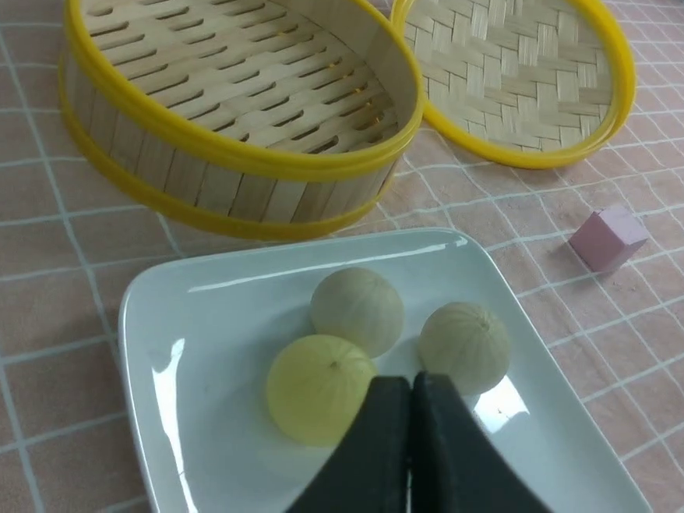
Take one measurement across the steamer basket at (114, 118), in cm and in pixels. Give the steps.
Actual size ~ 21.8 cm
Edge pixels: (59, 96), (423, 96)
Apparent size = 423 - 59 = 364 px
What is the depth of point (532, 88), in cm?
63.5
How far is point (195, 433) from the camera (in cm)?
31.4
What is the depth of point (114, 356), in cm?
32.5
